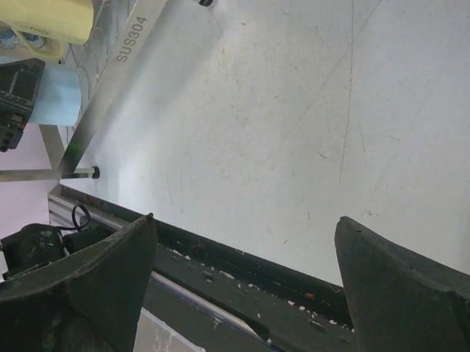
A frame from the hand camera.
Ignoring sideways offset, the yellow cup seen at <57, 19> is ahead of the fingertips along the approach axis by 0.359m.
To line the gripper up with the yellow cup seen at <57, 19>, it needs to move 0.249m left.
